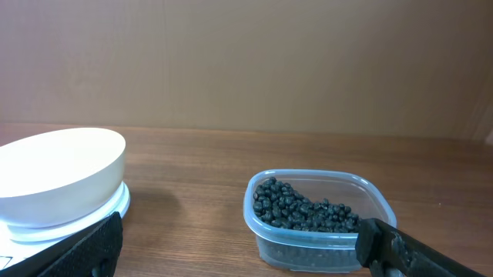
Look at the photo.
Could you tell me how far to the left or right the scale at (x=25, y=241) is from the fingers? 9.7 in left
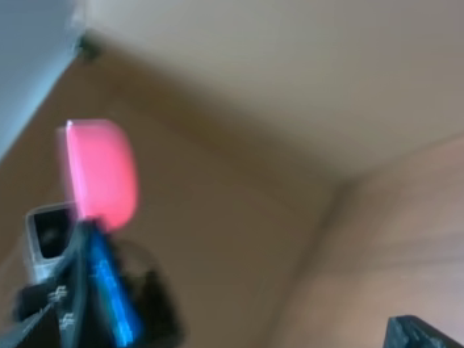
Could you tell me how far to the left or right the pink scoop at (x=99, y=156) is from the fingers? 3.0 in left
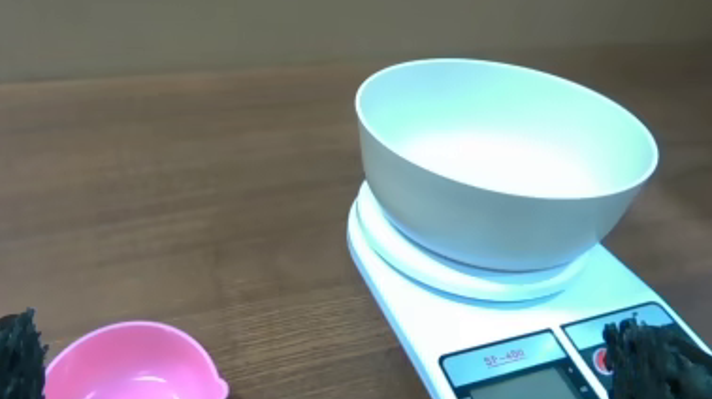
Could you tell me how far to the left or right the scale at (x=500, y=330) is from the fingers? 3.2 in right
